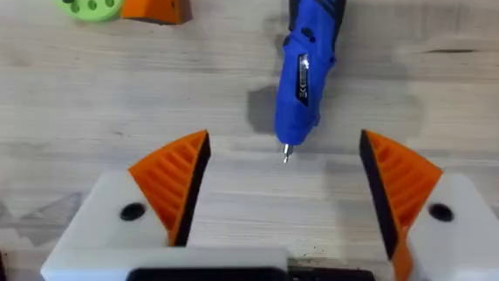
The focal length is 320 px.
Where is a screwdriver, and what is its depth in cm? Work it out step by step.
Pixel: (317, 4)
Edges: (284, 64), (329, 70)
Span in the image = sqrt((329 - 284)^2 + (70 - 64)^2) = 45 px
Physical span ≈ 4.5 cm
Distance from the camera = focal length * physical span / span in the image = 320 * 4.5 / 45 = 32.0 cm
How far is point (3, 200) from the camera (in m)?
0.41
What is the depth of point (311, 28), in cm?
30.4
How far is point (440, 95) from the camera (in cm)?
35.4
